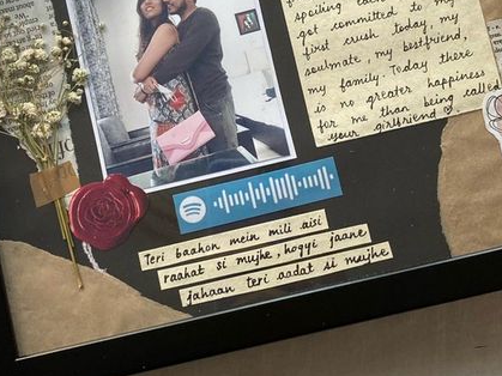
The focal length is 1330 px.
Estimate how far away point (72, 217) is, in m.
0.496
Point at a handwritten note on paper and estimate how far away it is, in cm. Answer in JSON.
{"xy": [386, 30], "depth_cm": 50.2}
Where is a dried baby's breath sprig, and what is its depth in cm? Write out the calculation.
Position in the image: (30, 95)
Endpoints: (8, 16), (80, 286)
Size in the image = sqrt((80 - 8)^2 + (286 - 16)^2) = 279 px
Physical size: about 10.5 cm
Distance from the camera = focal length * physical size / size in the image = 1330 * 10.5 / 279 = 50.1 cm
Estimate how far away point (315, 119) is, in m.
0.499
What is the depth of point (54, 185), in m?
0.498
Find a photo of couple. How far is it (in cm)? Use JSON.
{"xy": [176, 70], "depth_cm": 50.1}
